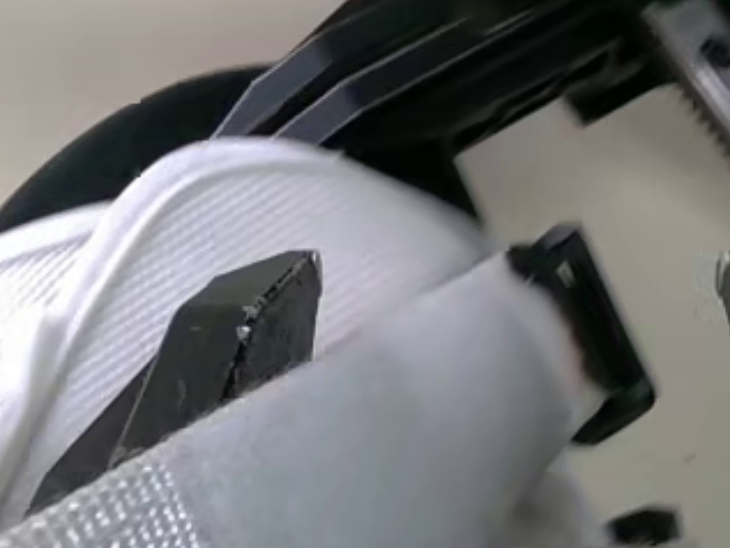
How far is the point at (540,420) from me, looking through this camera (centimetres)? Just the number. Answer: 11.3
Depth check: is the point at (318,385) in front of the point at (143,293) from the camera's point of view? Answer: yes
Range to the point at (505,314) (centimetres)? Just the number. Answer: 11.5
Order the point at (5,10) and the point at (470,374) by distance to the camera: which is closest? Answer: point at (470,374)
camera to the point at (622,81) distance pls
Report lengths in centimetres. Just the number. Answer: 17.9
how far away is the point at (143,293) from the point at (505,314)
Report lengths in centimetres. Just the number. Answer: 5.3
